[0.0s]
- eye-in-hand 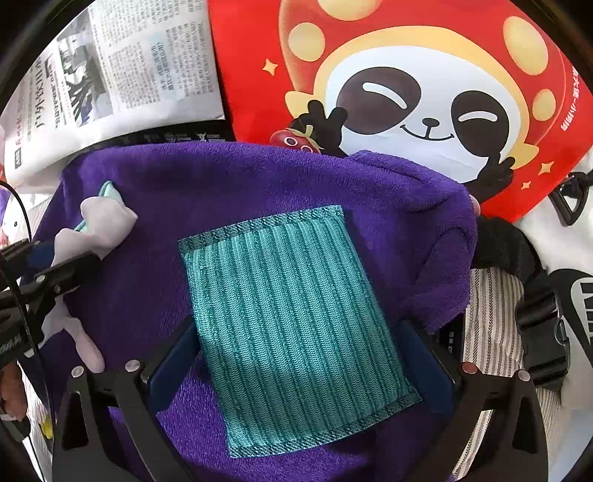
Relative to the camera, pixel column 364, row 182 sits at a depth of 4 inches.
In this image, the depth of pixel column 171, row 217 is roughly 5 inches.
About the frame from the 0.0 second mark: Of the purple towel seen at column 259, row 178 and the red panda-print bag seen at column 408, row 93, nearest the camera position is the red panda-print bag.
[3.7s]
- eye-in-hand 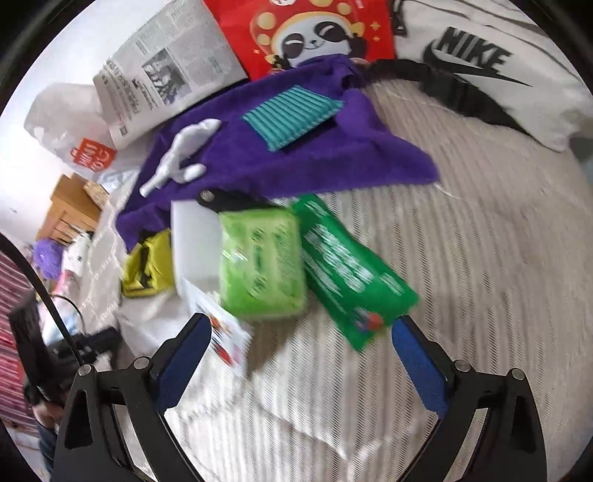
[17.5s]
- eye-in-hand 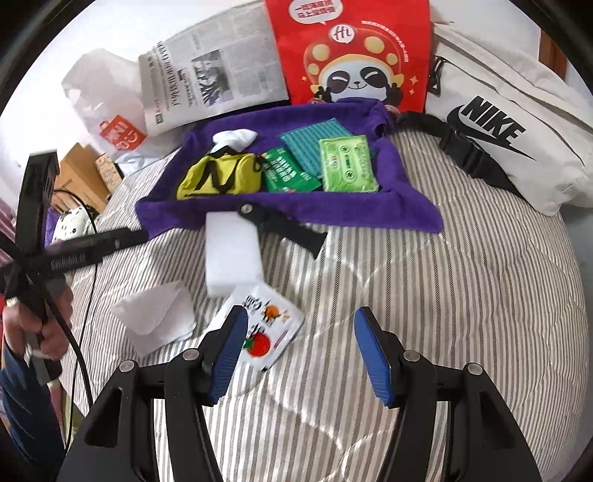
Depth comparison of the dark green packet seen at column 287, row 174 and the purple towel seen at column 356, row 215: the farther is the dark green packet.
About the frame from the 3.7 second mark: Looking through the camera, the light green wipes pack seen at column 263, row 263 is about 6 inches away.
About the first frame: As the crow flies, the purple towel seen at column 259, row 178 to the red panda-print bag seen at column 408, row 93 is 4 inches.
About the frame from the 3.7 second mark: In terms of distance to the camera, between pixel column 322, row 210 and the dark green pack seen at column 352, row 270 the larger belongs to pixel column 322, row 210.
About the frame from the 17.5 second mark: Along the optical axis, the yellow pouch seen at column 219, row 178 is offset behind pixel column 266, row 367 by 3 inches.
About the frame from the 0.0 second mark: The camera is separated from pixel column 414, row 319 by 4 inches.
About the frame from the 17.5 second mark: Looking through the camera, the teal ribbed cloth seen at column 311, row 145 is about 11 inches away.
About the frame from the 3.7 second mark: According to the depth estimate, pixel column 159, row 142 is 12 inches from the camera.
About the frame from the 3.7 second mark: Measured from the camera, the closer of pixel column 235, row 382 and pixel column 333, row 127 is pixel column 235, row 382.
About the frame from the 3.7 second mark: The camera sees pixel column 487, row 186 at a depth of 6 inches.
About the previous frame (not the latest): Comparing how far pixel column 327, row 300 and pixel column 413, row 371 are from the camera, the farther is pixel column 327, row 300.
